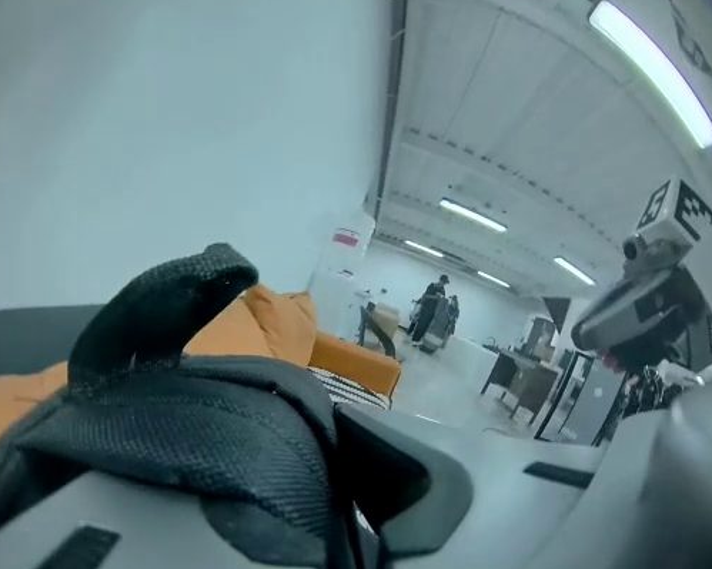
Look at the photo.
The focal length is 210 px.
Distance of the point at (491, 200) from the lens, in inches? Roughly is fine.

around 129 inches

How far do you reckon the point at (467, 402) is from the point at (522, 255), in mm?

around 3648 millimeters

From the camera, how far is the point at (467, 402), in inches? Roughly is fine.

around 95 inches

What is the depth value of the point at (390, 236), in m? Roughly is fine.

around 4.54 meters

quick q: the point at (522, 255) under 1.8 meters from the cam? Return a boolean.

false

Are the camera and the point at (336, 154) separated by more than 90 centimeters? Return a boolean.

true

